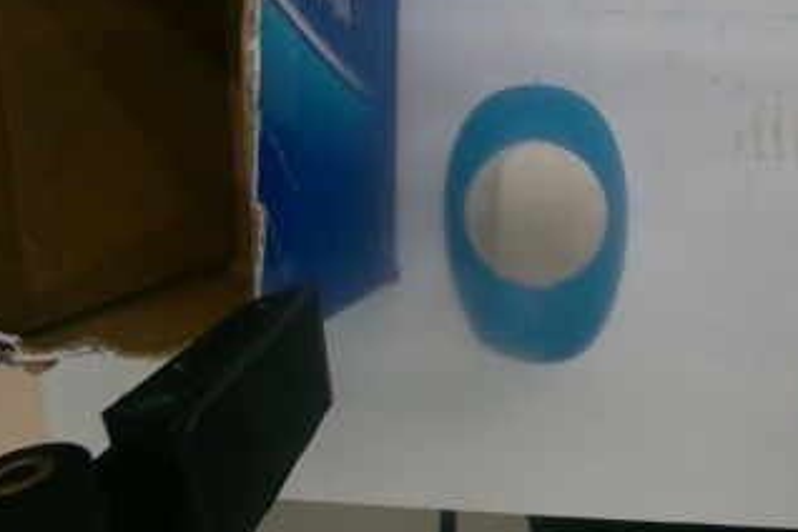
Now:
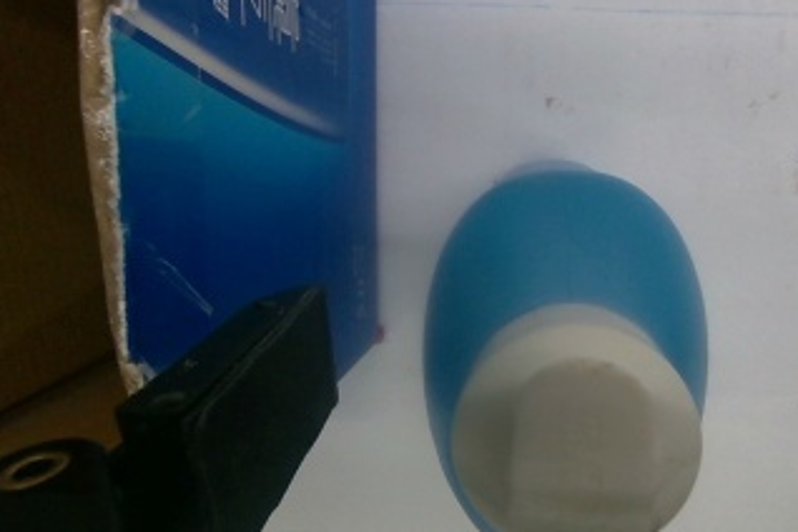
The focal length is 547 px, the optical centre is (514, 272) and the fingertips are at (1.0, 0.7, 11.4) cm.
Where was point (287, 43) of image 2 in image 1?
[342, 21]
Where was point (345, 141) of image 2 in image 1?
[374, 104]
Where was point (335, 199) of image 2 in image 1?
[367, 155]
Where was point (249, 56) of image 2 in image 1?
[323, 25]
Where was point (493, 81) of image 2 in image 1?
[490, 67]
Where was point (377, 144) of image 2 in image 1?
[397, 118]
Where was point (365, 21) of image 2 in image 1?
[390, 16]
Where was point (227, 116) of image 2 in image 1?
[310, 64]
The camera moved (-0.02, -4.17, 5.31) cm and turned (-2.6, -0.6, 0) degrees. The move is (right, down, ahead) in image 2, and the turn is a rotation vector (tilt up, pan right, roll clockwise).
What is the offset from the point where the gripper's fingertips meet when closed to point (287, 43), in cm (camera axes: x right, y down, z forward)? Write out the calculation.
Same point in image 1: (342, 21)
Lens distortion: small
Corrected for the turn = (342, 21) rotated by (2.6, 0.6, 0) degrees = (345, -9)
Shift in x = 345 - 287 = 58 px
Pixels from centre = 345 - 514 = -169 px
Depth = (focal length · move right - pixels from centre · move ahead) / shift = (547 · (-0.02) - (-169) · 5.31) / 58 = (-10.94 - (-897.39)) / 58 = 886.45 / 58 = 15.3 cm
Right of the camera = (x - centre x) · depth / focal length = (287 - 514) · 15.3 / 547 = -6.3 cm
Down from the camera = (y - centre y) · depth / focal length = (43 - 272) · 15.3 / 547 = -6.4 cm
From the fingertips = (right, down, depth) - fingertips = (-6.3, -6.4, 15.3) - (1.0, 0.7, 11.4) = (-7.3, -7.1, 3.9) cm
Would the fingertips close on that exact spot? no
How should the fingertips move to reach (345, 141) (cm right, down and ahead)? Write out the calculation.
Same point in image 1: (374, 104)
Lens distortion: small
Corrected for the turn = (374, 104) rotated by (2.6, 0.6, 0) degrees = (378, 77)
Shift in y = 77 - 141 = -64 px
Pixels from centre = 77 - 272 = -195 px
Depth = (focal length · move down - pixels from centre · move ahead) / shift = (547 · (-4.17) - (-195) · 5.31) / (-64) = (-2280.99 - (-1035.45)) / (-64) = -1245.54 / (-64) = 19.5 cm
Right of the camera = (x - centre x) · depth / focal length = (345 - 514) · 19.5 / 547 = -6.0 cm
Down from the camera = (y - centre y) · depth / focal length = (141 - 272) · 19.5 / 547 = -4.7 cm
From the fingertips = (right, down, depth) - fingertips = (-6.0, -4.7, 19.5) - (1.0, 0.7, 11.4) = (-7.0, -5.4, 8.1) cm
Would the fingertips close on that exact spot? no
